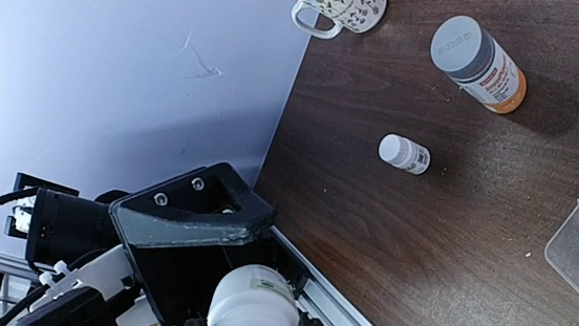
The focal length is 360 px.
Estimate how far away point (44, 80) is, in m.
0.563
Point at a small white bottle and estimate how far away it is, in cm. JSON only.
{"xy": [398, 151], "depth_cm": 34.1}
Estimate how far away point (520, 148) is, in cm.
26.7
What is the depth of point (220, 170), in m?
0.182
